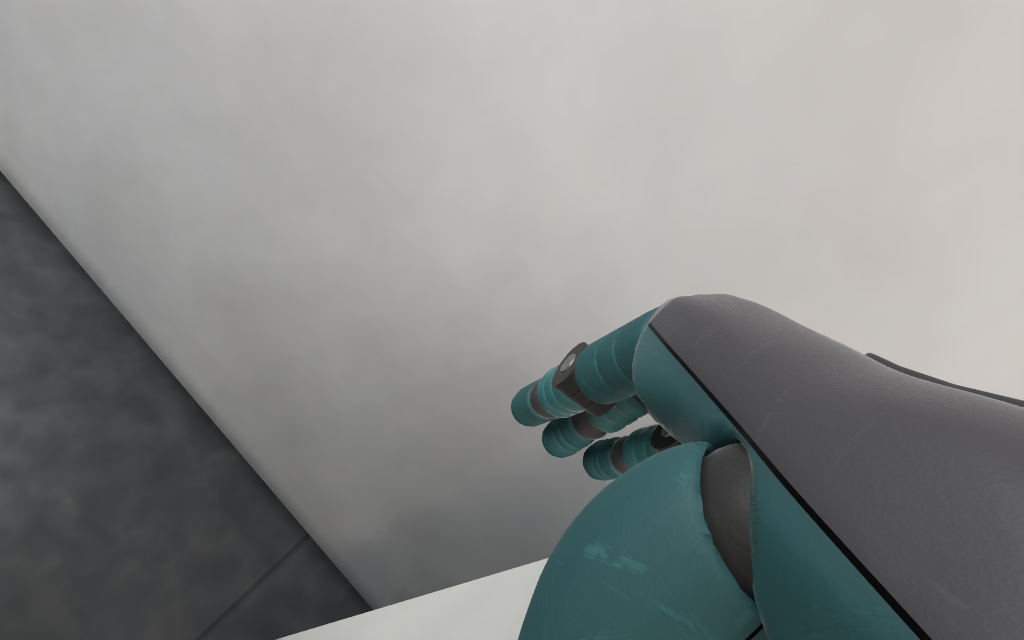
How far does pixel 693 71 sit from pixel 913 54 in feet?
0.348

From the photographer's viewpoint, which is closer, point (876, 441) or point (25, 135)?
point (876, 441)

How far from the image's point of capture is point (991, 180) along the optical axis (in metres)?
0.295

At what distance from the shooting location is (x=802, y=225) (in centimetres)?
34.8

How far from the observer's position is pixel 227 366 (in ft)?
2.534

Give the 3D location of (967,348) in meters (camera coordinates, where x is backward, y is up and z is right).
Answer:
(-0.333, -0.016, 0.257)

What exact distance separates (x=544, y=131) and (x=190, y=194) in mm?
442

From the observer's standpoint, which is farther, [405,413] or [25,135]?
[25,135]

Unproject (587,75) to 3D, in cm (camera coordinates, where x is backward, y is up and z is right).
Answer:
(-37.1, 15.4, 4.7)

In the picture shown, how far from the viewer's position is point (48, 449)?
2.416 ft

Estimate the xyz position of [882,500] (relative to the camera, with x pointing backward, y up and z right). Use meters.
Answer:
(-0.058, -0.018, 0.036)

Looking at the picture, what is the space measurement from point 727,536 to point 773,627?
0.037 feet

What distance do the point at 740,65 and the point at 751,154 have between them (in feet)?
0.162

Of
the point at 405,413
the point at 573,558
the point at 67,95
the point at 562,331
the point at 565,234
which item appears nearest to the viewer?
the point at 573,558

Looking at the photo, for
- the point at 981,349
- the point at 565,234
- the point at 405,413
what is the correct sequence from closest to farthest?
1. the point at 981,349
2. the point at 565,234
3. the point at 405,413

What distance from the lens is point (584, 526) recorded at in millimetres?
87

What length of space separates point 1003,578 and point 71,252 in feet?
3.473

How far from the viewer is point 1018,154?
0.936 ft

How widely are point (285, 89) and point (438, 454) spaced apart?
1.245ft

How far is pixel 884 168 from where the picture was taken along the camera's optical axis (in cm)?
31.5

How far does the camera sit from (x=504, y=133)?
0.419 metres

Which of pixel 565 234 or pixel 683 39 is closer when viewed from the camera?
pixel 683 39

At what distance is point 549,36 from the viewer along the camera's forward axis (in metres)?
0.372
